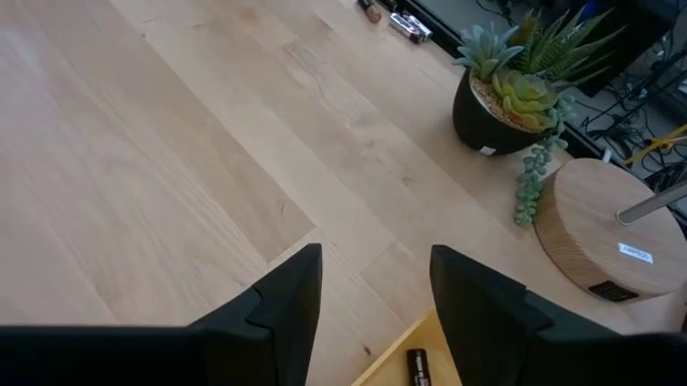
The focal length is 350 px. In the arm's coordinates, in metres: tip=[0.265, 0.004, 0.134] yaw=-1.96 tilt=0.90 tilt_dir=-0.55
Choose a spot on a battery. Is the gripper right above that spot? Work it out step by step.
Battery: pixel (415, 354)
Where the gripper would land: (318, 330)
Error right in the image ~ 0.066 m
Error up in the image ~ -0.015 m
Image right, in the arm's axes = (cos(yaw), sin(yaw)) = (cos(-1.96), sin(-1.96)) = (-0.379, -0.925)
Image up, in the arm's axes = (-sin(yaw), cos(yaw)) = (0.925, -0.379)
Move = error right * image right + error up * image up = 0.066 * (-0.379, -0.925) + (-0.015) * (0.925, -0.379) = (-0.039, -0.055) m
New position = tip + move = (0.265, 0.004) + (-0.039, -0.055) = (0.226, -0.051) m
Distance to move = sqrt((-0.039)**2 + (-0.055)**2) = 0.067 m
Lined up (within 0.02 m)? 0.067 >= 0.02, so no
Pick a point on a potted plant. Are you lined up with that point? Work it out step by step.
Potted plant: pixel (526, 63)
Where the gripper would land: (318, 330)
Error right in the image ~ 0.176 m
Error up in the image ~ 0.226 m
Image right, in the arm's axes = (cos(yaw), sin(yaw)) = (cos(-1.96), sin(-1.96)) = (-0.379, -0.925)
Image up, in the arm's axes = (-sin(yaw), cos(yaw)) = (0.925, -0.379)
Move = error right * image right + error up * image up = 0.176 * (-0.379, -0.925) + 0.226 * (0.925, -0.379) = (0.142, -0.248) m
New position = tip + move = (0.265, 0.004) + (0.142, -0.248) = (0.407, -0.244) m
Distance to move = sqrt(0.142**2 + (-0.248)**2) = 0.286 m
Lined up (within 0.02 m)? 0.286 >= 0.02, so no
